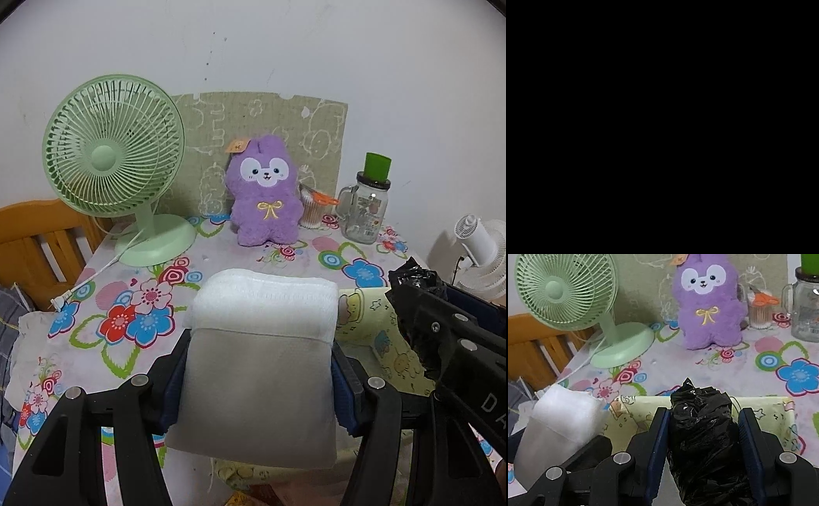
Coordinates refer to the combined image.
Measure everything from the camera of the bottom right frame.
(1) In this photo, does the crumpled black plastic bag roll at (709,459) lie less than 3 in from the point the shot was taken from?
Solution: No
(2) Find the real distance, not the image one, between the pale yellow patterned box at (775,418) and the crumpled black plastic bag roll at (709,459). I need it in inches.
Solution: 5.7 in
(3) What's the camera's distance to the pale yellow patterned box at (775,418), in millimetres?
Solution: 214 mm
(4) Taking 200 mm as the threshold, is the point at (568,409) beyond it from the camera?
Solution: No
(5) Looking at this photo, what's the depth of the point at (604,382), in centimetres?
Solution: 46.7 cm
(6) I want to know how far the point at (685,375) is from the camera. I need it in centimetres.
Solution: 41.5 cm
